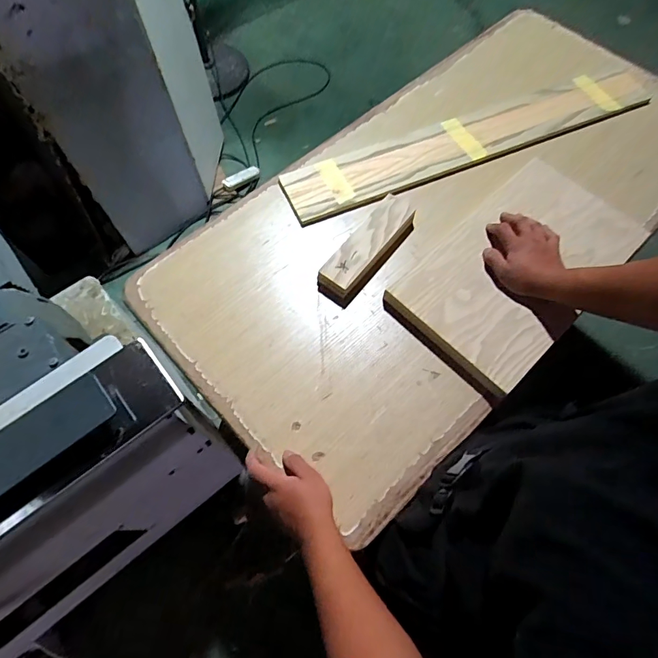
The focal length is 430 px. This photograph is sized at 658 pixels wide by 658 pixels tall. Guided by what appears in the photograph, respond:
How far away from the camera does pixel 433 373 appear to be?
702 mm

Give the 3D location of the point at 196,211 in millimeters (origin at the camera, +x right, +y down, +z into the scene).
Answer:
(-573, -507, 1858)

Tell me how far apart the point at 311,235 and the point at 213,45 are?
1908 millimetres

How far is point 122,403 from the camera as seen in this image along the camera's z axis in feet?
2.170

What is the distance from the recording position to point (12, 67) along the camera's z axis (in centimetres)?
110.3

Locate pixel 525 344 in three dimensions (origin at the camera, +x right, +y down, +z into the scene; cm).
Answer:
(30.6, 2.5, 68.3)

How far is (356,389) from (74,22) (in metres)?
1.194

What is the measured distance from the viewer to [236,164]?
81.13 inches

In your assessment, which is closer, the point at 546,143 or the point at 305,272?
the point at 305,272

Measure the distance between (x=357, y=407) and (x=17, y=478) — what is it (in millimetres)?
480

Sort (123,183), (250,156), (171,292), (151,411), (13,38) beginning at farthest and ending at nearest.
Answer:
(250,156) > (123,183) > (13,38) > (171,292) > (151,411)

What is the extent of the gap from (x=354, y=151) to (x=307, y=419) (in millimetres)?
547

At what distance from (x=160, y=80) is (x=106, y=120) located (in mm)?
215

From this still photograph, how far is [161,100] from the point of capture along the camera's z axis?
144.7 cm

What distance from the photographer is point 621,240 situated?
0.766 meters

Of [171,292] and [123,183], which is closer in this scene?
[171,292]

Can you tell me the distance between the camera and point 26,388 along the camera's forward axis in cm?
67.6

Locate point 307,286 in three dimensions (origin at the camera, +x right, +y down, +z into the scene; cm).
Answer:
(-4.0, -7.6, 77.7)

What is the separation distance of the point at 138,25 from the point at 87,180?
52.6 cm

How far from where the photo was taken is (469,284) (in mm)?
706

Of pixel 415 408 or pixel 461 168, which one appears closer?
pixel 415 408

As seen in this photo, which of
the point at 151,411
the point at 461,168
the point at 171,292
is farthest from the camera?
the point at 461,168

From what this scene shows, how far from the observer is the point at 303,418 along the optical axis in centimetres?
67.4
